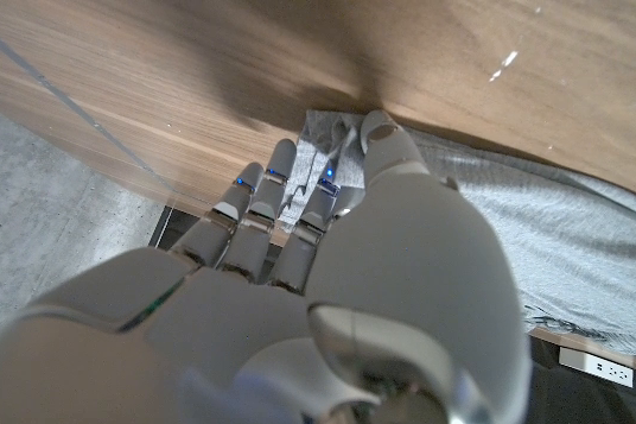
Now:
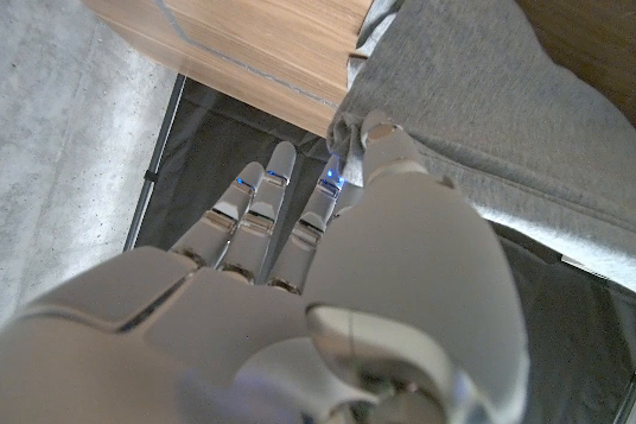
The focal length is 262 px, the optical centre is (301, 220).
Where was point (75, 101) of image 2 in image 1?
[57, 245]
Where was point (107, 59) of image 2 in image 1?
[97, 202]
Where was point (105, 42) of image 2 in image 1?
[97, 188]
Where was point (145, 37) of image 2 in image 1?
[136, 184]
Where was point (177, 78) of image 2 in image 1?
[164, 209]
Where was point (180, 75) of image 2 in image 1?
[167, 207]
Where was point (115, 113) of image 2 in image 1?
[97, 247]
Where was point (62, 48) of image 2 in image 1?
[53, 201]
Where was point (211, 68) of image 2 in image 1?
[197, 206]
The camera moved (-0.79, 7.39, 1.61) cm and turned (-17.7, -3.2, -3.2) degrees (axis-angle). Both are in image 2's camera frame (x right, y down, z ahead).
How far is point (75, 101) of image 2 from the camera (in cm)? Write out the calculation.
Match in image 1: (57, 245)
Lens distortion: small, but non-square pixels can throw off triangulation
Depth by eye: about 53.9 cm
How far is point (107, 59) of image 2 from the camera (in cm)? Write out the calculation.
Match in image 1: (97, 202)
Lens distortion: small, but non-square pixels can throw off triangulation
Depth by eye: about 57.6 cm
